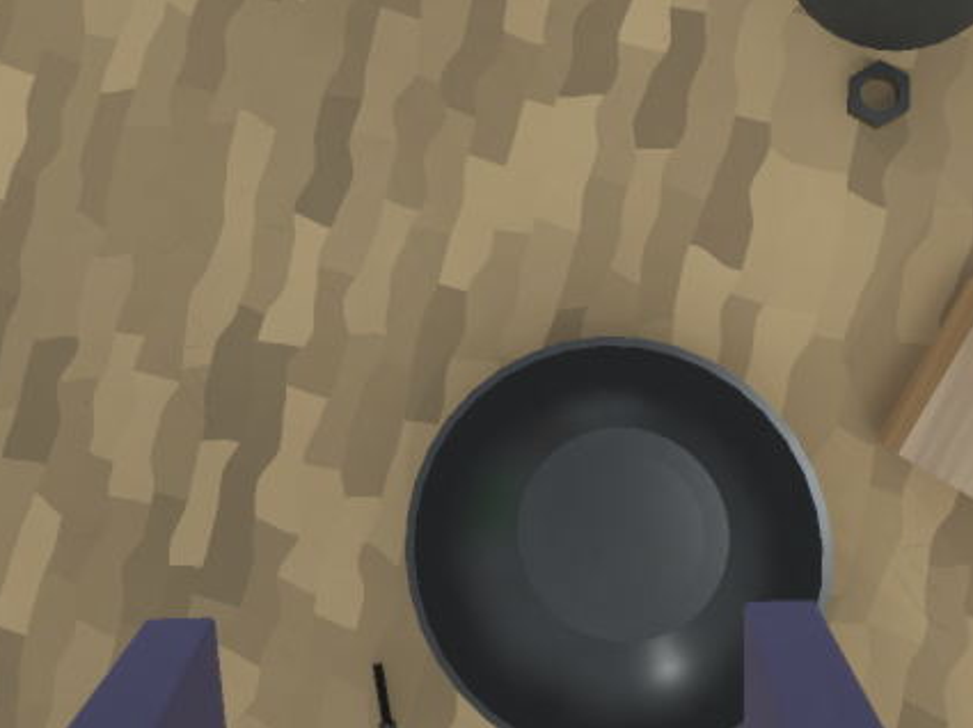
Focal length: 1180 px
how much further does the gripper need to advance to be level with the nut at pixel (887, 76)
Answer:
~0.284 m.
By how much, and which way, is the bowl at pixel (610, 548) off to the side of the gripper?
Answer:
Right by 0.029 m.
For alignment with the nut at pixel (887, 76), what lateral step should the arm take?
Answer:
Right by 0.122 m.
